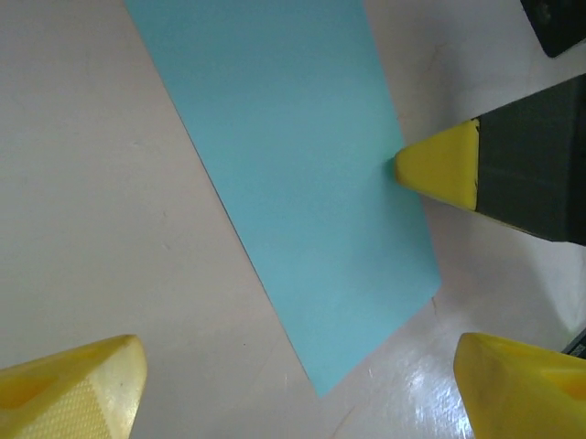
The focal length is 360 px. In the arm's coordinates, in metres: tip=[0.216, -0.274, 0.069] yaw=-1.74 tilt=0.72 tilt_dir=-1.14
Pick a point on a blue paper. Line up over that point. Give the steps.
Blue paper: pixel (276, 84)
Where the gripper would land: (215, 303)
Offset right in the image ≈ 0.028 m
Offset up in the image ≈ 0.086 m
Image right, in the arm's axes = (cos(yaw), sin(yaw)) = (cos(-1.74), sin(-1.74)) = (-0.168, -0.986)
Image up, in the arm's axes = (-sin(yaw), cos(yaw)) = (0.986, -0.168)
Move = offset right × image right + offset up × image up = 0.028 × (-0.168, -0.986) + 0.086 × (0.986, -0.168) = (0.080, -0.042) m
Target = tip + move = (0.216, -0.274) + (0.080, -0.042) = (0.296, -0.316) m
Distance to move = √(0.080² + (-0.042)²) = 0.090 m
Lined up before the move (within 0.02 m)? 0.090 ≥ 0.02, so no
